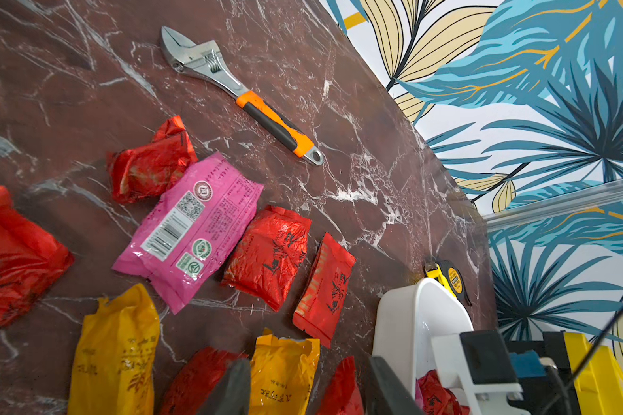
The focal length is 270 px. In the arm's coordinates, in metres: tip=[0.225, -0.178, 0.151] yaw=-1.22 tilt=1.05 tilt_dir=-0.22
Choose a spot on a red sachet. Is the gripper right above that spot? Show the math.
Red sachet: pixel (272, 247)
Going straight down, the gripper lands at: (173, 344)
Error right in the image ≈ 0.058 m
Error up in the image ≈ 0.070 m
Image right, in the arm's axes = (cos(yaw), sin(yaw)) = (cos(-1.22), sin(-1.22)) = (0.344, -0.939)
Image up, in the arm's axes = (-sin(yaw), cos(yaw)) = (0.939, 0.344)
Move = error right * image right + error up * image up = 0.058 * (0.344, -0.939) + 0.070 * (0.939, 0.344) = (0.086, -0.030) m
Target = tip + move = (0.225, -0.178) + (0.086, -0.030) = (0.311, -0.208) m
Length of the move = sqrt(0.086^2 + (-0.030)^2) = 0.091 m
Lined up (within 0.02 m)? 0.091 >= 0.02, so no
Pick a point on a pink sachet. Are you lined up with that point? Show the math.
Pink sachet: pixel (185, 239)
Going straight down, the gripper lands at: (173, 344)
Error right in the image ≈ -0.012 m (measured in the arm's xy plane; from this camera angle, the point appears right of the landing spot)
Error up in the image ≈ 0.066 m
Image right, in the arm's axes = (cos(yaw), sin(yaw)) = (cos(-1.22), sin(-1.22)) = (0.344, -0.939)
Image up, in the arm's axes = (-sin(yaw), cos(yaw)) = (0.939, 0.344)
Move = error right * image right + error up * image up = -0.012 * (0.344, -0.939) + 0.066 * (0.939, 0.344) = (0.058, 0.034) m
Target = tip + move = (0.225, -0.178) + (0.058, 0.034) = (0.283, -0.144) m
Length of the move = sqrt(0.058^2 + 0.034^2) = 0.067 m
Lined up (within 0.02 m)? 0.067 >= 0.02, so no
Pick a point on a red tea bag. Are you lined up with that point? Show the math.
Red tea bag: pixel (319, 307)
Going straight down, the gripper lands at: (173, 344)
Error right in the image ≈ 0.132 m
Error up in the image ≈ 0.027 m
Image right, in the arm's axes = (cos(yaw), sin(yaw)) = (cos(-1.22), sin(-1.22)) = (0.344, -0.939)
Image up, in the arm's axes = (-sin(yaw), cos(yaw)) = (0.939, 0.344)
Move = error right * image right + error up * image up = 0.132 * (0.344, -0.939) + 0.027 * (0.939, 0.344) = (0.071, -0.115) m
Target = tip + move = (0.225, -0.178) + (0.071, -0.115) = (0.296, -0.293) m
Length of the move = sqrt(0.071^2 + (-0.115)^2) = 0.135 m
Lined up (within 0.02 m)? 0.135 >= 0.02, so no
